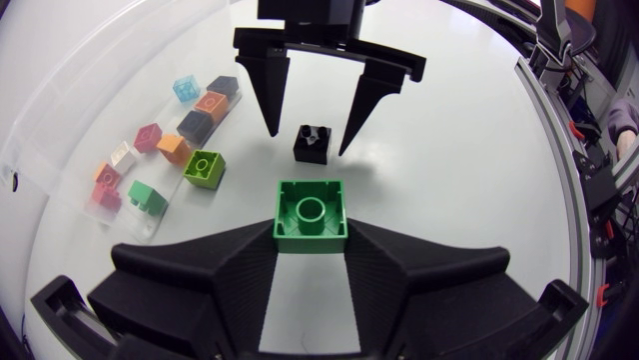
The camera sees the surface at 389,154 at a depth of 0.220m.
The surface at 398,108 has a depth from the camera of 0.256m.
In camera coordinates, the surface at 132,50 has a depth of 0.109m.
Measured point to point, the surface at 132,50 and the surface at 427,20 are 0.612m apart.
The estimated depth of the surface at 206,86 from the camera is 0.214m.
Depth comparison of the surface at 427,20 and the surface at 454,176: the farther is the surface at 427,20.
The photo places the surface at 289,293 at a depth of 0.155m.
